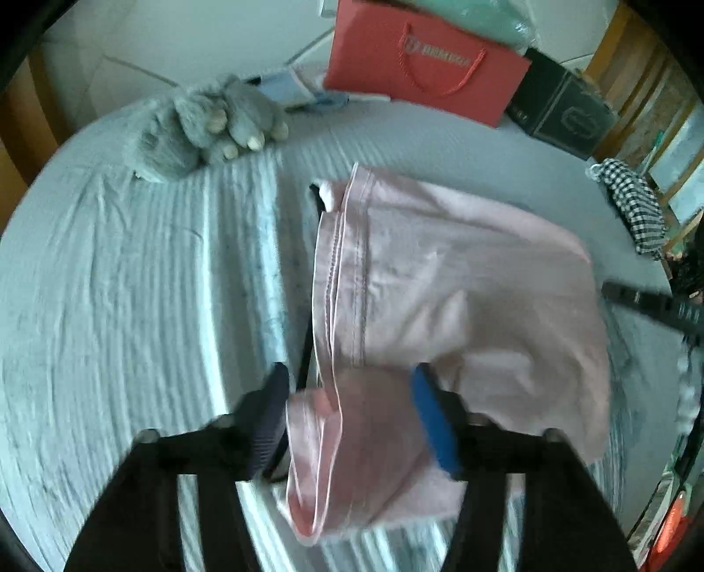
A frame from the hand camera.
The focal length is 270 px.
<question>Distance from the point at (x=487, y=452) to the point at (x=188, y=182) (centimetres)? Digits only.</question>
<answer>28.5</answer>
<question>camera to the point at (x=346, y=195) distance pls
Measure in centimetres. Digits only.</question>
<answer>20.1</answer>
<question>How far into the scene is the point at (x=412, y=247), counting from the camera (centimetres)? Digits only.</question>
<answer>18.5</answer>
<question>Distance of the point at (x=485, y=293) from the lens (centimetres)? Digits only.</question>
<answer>17.6</answer>
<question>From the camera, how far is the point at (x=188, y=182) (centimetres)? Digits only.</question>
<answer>20.6</answer>
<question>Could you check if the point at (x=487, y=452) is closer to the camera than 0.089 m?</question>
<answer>Yes.</answer>
